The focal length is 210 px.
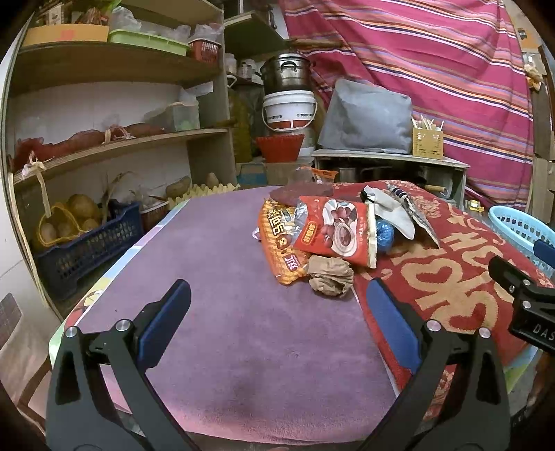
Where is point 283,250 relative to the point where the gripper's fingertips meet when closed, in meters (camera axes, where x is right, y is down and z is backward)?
(0.007, -0.001, -0.115)

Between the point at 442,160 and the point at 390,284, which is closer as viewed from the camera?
the point at 390,284

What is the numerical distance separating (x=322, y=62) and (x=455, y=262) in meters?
1.32

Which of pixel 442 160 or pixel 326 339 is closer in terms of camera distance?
pixel 326 339

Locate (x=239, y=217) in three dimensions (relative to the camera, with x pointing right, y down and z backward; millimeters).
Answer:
(-78, -8, -434)

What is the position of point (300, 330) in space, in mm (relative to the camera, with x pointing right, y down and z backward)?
(20, 95, -169)

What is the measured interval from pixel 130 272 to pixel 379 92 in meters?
1.11

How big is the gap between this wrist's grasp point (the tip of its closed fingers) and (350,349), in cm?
9.1

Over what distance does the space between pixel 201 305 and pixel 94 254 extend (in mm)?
390

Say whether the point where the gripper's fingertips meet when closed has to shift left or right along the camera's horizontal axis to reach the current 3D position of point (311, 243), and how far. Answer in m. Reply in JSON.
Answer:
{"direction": "right", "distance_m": 0.034}

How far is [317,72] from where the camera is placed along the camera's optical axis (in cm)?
108.5

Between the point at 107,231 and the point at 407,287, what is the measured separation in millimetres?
598

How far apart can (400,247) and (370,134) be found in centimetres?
79.9

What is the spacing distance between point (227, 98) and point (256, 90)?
0.42 metres

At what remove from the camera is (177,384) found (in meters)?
0.12

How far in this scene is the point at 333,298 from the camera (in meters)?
0.20

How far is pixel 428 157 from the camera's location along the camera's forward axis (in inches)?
29.29

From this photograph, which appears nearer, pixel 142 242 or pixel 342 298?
pixel 342 298

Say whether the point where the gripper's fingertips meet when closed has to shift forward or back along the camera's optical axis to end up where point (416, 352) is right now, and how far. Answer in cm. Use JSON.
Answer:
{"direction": "back", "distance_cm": 7.6}

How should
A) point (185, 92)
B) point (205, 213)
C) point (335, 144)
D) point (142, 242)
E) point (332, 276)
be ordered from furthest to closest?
point (335, 144) > point (185, 92) > point (205, 213) > point (142, 242) > point (332, 276)

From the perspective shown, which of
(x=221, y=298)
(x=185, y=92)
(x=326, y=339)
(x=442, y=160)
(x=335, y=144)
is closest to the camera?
(x=326, y=339)

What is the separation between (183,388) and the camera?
114 mm

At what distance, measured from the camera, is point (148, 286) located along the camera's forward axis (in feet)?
0.78

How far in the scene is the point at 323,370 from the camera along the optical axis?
12.9cm

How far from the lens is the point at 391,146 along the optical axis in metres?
0.85

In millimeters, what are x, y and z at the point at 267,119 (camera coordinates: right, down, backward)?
(-53, -565, -1096)

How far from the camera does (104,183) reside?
55.7 centimetres
